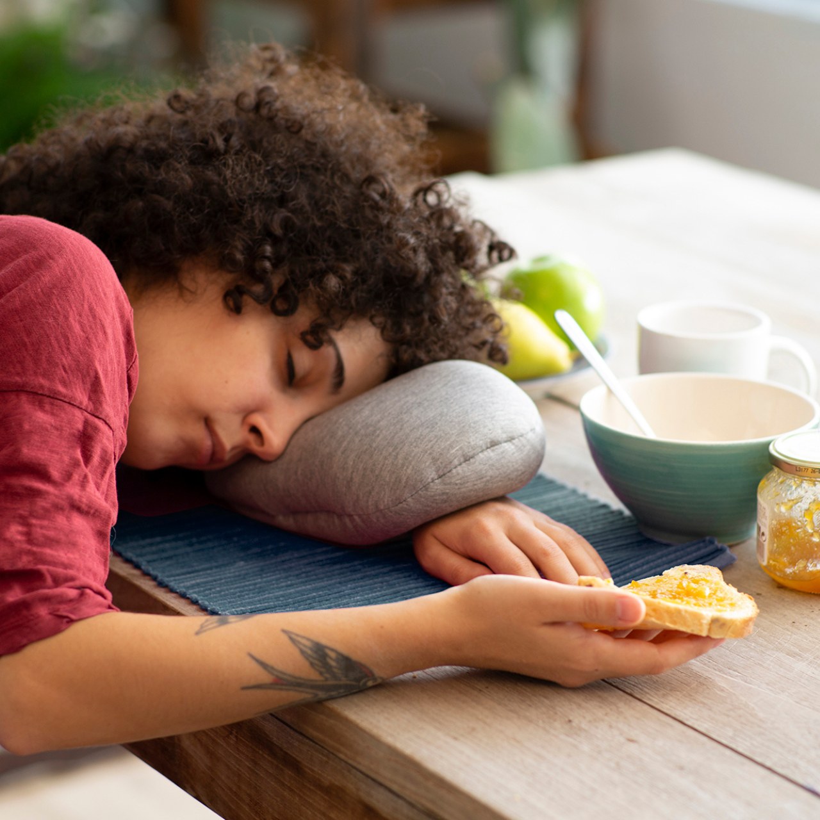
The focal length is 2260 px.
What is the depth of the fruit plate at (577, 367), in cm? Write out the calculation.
Edges: (524, 392), (609, 346)
Real size across the line of sight ≈ 6.8 cm
Size in the image = √((609 - 524)² + (392 - 346)²) = 97 px
Depth = focal length × real size / size in the image = 2260 × 6.8 / 97 = 158.4 cm
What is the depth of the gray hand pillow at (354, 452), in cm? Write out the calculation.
Edges: (234, 509), (529, 396)
Real size across the line of sight ≈ 19.1 cm
Size in the image = √((529 - 234)² + (509 - 396)²) = 316 px
Depth = focal length × real size / size in the image = 2260 × 19.1 / 316 = 136.6 cm
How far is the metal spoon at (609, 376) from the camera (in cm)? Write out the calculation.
Edges: (557, 309), (650, 437)
Real size across the line of sight ≈ 9.8 cm
Size in the image = √((650 - 557)² + (437 - 309)²) = 158 px
Depth = focal length × real size / size in the image = 2260 × 9.8 / 158 = 140.2 cm
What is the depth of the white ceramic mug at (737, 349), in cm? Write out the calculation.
Edges: (637, 336), (813, 361)
Real size across the line of sight ≈ 11.7 cm
Size in the image = √((813 - 637)² + (361 - 336)²) = 178 px
Depth = focal length × real size / size in the image = 2260 × 11.7 / 178 = 148.6 cm
